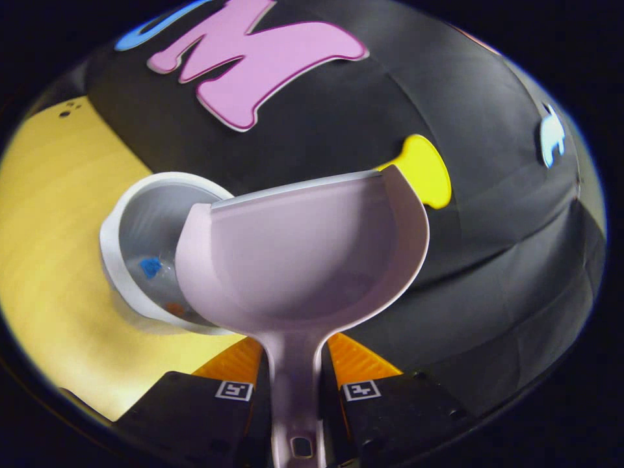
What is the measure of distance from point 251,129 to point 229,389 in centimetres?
40.3

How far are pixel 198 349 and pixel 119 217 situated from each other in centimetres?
33.8

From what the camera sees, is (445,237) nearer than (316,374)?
No

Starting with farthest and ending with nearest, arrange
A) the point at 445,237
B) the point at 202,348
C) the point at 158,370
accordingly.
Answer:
the point at 445,237, the point at 202,348, the point at 158,370

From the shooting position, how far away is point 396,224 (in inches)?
6.56

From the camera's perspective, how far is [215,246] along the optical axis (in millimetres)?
178

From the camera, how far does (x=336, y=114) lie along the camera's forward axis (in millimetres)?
294

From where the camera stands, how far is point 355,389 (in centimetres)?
6.0

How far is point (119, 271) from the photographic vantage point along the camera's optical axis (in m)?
0.123

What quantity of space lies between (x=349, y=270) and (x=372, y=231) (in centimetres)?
4.1

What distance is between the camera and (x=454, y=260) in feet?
1.616

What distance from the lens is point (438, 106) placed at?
252 mm

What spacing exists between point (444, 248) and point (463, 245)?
0.201 ft

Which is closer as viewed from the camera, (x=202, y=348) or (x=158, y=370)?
(x=158, y=370)

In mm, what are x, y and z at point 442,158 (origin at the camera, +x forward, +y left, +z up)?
(322, -258, 167)

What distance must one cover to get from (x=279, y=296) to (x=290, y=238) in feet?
0.181

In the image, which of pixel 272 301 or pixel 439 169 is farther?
pixel 439 169

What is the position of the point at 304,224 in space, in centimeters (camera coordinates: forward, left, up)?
(17.4, 0.6, 0.9)

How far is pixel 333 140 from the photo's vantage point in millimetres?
329

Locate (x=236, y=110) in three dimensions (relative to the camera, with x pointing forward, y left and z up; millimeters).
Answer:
(294, 129, 255)

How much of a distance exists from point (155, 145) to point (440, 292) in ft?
3.096

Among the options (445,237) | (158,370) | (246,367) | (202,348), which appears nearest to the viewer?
(246,367)

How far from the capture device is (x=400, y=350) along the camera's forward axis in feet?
1.991
